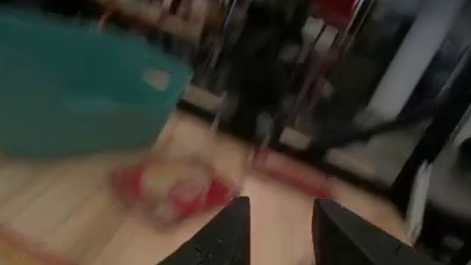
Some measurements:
fingertip advance needed to reach the basket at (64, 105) = 28.0 cm
fingertip-to-basket lateral offset = left 20.6 cm
